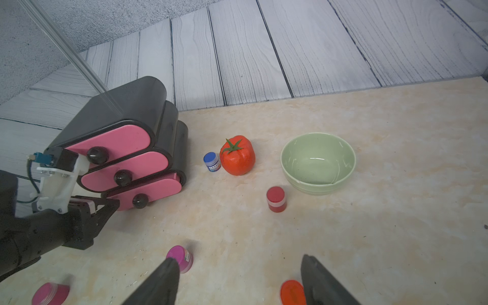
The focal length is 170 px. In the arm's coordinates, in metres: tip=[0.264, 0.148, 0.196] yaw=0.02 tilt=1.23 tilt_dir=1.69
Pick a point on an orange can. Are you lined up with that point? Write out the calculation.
Orange can: pixel (291, 291)
Where the gripper would land if it went straight down: (279, 302)
Gap right in the image ≈ 0.019 m
Gap up in the image ≈ 0.007 m
Image right, in the arm's axes = (cos(yaw), sin(yaw)) = (cos(0.02), sin(0.02)) = (1.000, 0.020)
Image up, in the arm's axes = (-sin(yaw), cos(yaw)) = (-0.020, 1.000)
Move = gap right × image right + gap up × image up = 0.019 × (1.000, 0.020) + 0.007 × (-0.020, 1.000) = (0.019, 0.007) m
Goal = tip + move = (0.264, 0.148) + (0.019, 0.007) = (0.283, 0.155) m
Distance to move = √(0.019² + 0.007²) = 0.02025 m
Lined up (within 0.02 m)? 0.02025 ≥ 0.02, so no
